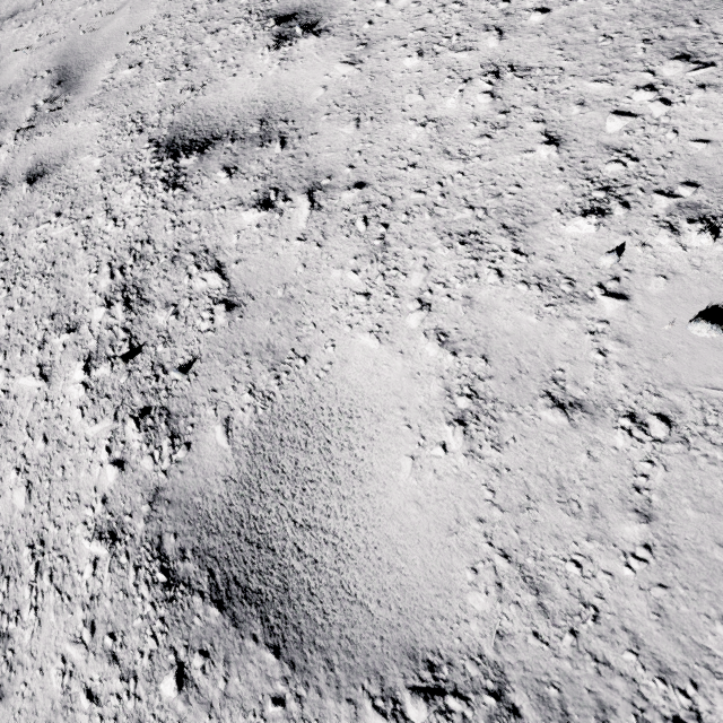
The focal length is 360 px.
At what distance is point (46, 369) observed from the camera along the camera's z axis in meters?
1.71

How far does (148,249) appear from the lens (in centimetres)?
180

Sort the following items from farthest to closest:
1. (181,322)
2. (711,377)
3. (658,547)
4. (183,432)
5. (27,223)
(27,223)
(181,322)
(183,432)
(711,377)
(658,547)

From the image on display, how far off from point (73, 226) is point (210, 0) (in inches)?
88.2

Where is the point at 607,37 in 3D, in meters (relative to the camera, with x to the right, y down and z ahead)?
(0.95, -1.25, 1.39)

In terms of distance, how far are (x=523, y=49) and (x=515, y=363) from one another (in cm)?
141

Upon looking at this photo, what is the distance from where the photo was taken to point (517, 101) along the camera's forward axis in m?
1.41

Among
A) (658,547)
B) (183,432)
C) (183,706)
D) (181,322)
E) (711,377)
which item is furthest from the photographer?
(181,322)

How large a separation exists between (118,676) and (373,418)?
110 cm

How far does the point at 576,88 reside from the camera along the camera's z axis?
1342 mm

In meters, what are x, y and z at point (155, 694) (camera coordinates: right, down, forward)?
(-0.60, 0.97, 1.05)

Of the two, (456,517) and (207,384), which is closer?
(456,517)

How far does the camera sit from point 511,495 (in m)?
0.95

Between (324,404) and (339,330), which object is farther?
(339,330)

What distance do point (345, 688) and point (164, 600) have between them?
628mm

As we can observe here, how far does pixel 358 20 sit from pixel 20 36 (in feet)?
16.3

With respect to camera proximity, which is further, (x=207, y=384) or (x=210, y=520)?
(x=207, y=384)

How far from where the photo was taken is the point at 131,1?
11.4 feet

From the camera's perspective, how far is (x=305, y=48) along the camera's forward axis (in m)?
2.08

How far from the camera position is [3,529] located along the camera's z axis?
145 centimetres

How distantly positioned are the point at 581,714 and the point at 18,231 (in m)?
3.43

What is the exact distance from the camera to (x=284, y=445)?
1.20 m

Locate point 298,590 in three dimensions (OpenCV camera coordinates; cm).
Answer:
(-18, 65, 103)
